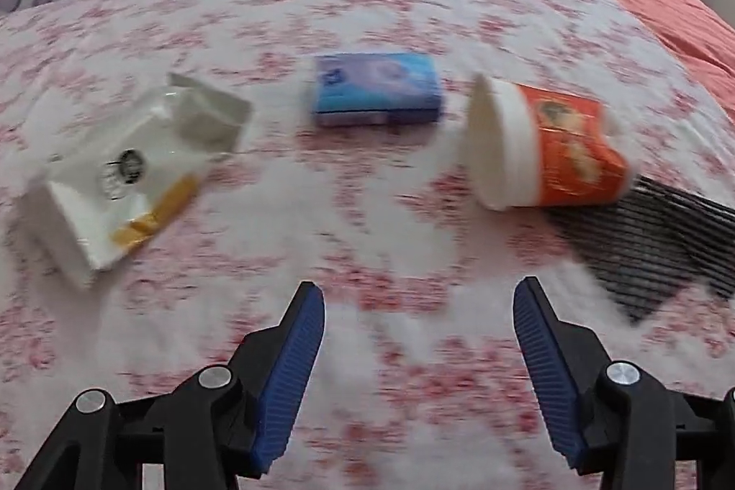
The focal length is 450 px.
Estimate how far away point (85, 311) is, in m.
0.146
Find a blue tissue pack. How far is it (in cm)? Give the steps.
Position in the image: (376, 89)
Edges: (313, 90), (441, 87)
Size in pixels = √((441 − 313)² + (90 − 87)²) = 128 px
Actual size ≈ 7.2 cm
Depth = focal length × actual size ÷ size in pixels = 450 × 7.2 ÷ 128 = 25.3 cm
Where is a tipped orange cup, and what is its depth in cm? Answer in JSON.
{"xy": [546, 150], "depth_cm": 19.1}
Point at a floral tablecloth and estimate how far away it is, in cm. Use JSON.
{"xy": [394, 431], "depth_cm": 13.7}
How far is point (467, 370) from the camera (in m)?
0.157
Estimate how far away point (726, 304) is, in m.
0.184
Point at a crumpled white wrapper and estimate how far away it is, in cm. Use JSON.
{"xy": [128, 172], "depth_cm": 17.9}
